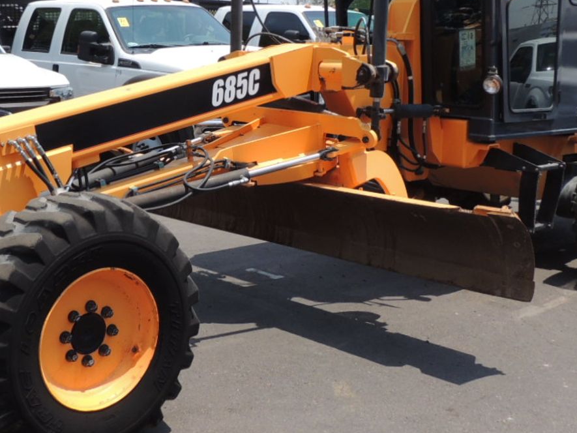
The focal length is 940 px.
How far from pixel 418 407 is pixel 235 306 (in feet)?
5.83

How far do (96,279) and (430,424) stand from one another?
5.62 ft

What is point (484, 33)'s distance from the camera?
5853 mm

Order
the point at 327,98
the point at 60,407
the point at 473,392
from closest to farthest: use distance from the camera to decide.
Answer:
the point at 60,407
the point at 473,392
the point at 327,98

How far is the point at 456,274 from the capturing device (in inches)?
208

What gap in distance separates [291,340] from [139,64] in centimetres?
549

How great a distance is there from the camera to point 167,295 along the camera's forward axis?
3979mm

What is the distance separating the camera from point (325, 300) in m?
6.32

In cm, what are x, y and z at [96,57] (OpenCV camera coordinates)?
(-216, -179, 1028)

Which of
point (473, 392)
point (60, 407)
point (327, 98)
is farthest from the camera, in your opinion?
point (327, 98)

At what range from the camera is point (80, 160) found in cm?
454

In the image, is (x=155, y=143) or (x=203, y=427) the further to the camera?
(x=155, y=143)

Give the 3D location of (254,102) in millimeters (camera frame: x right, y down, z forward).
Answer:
(-192, -646, 5247)

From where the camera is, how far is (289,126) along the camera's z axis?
5847 mm

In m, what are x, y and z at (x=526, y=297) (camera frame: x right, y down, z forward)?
(1.22, 0.41, 5.01)

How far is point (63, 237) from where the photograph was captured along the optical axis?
11.7 feet

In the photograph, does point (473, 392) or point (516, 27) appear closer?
point (473, 392)

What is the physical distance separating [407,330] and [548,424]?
4.50 feet

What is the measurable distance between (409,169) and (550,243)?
2199mm

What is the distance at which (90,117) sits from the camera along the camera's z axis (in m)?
4.48

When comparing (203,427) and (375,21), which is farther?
(375,21)

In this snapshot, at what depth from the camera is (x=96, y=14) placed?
10806 mm

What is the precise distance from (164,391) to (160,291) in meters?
0.44
